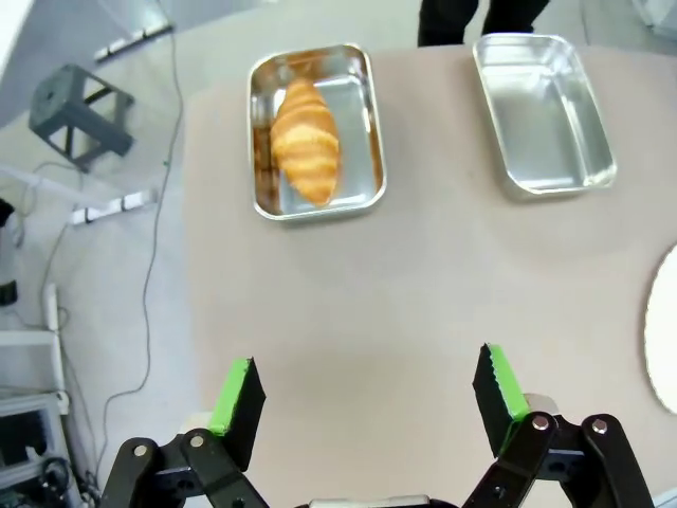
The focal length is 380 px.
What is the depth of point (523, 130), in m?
0.376
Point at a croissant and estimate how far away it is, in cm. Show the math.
Position in the image: (304, 134)
Edge pixels: (272, 142), (339, 142)
Size in pixels = 339 - 272 = 67 px
Physical size ≈ 6.4 cm
Distance from the camera = focal length * physical size / size in pixels = 380 * 6.4 / 67 = 36.3 cm
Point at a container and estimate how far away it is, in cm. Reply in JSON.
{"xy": [340, 69], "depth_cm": 39.3}
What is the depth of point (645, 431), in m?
0.313
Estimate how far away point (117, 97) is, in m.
1.476
